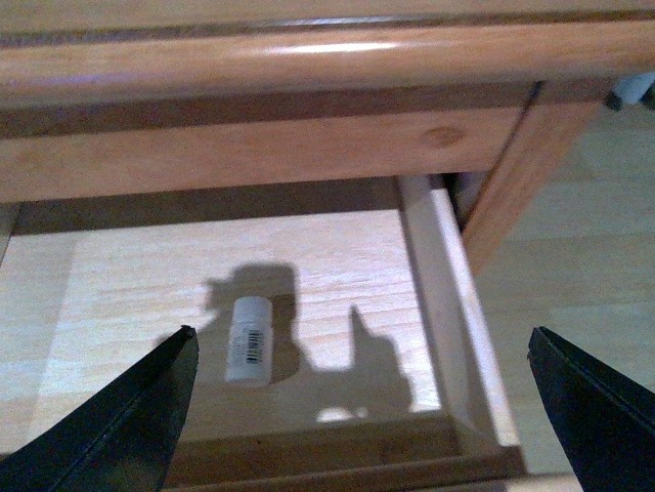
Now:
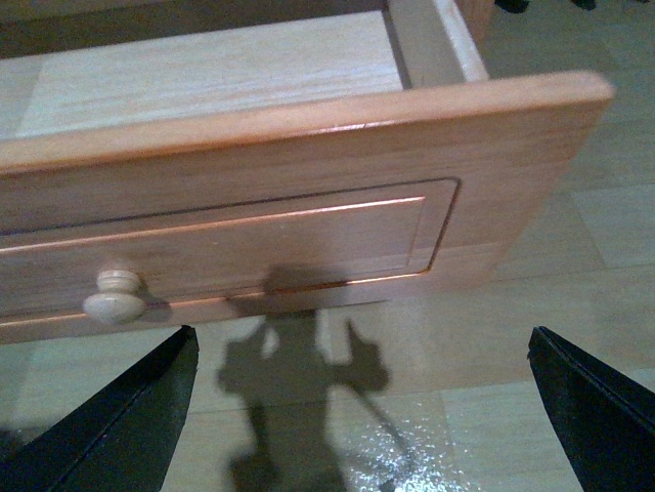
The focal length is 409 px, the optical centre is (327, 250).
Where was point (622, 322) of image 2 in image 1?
hidden
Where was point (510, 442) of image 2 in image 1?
out of view
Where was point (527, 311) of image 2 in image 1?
hidden
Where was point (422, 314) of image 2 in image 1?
hidden
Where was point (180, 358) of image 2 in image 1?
on the gripper
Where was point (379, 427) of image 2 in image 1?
out of view
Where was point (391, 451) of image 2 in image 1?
out of view
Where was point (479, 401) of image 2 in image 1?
out of view
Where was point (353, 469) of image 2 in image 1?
out of view
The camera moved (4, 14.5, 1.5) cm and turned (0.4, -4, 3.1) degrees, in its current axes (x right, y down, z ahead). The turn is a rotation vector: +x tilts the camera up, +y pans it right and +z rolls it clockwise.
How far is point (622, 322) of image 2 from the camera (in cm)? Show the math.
In image 1: hidden, so can't triangulate
Estimated depth: about 50.5 cm
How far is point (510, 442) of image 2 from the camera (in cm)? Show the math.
In image 1: out of view, so can't triangulate
Estimated depth: about 45.6 cm
